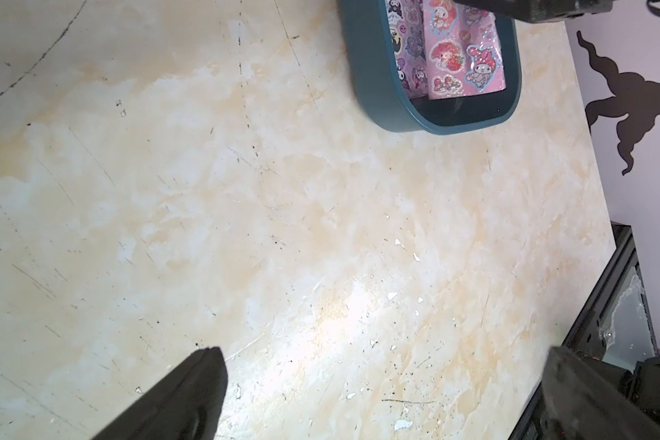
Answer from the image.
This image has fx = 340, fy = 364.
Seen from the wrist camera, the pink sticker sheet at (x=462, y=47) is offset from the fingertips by 7 cm right.
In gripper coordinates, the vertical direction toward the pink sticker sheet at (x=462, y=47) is up.
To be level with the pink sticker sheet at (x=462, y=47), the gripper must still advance 24 cm.
